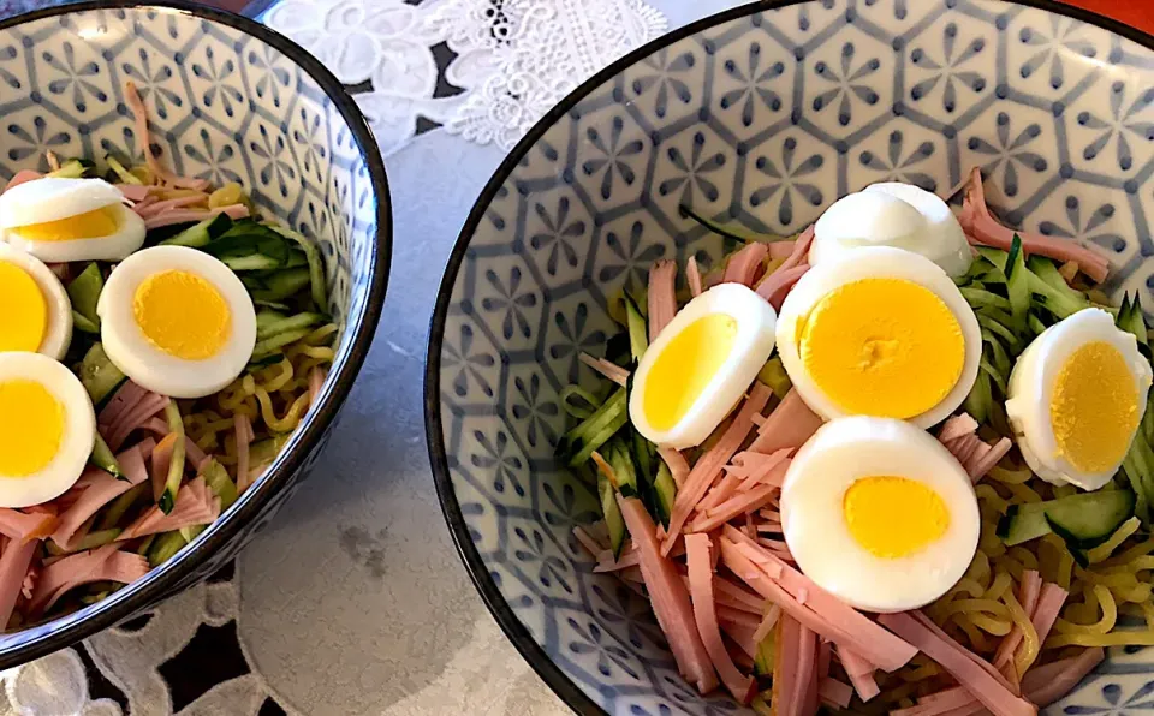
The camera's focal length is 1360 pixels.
the sliced cucumber near column 1069, row 518 end-to-end length = 2.9 cm
the shredded ham near column 667, row 597 width (real) = 0.8 cm
the sliced cucumber near column 1069, row 518 depth from viewpoint = 29.0 cm
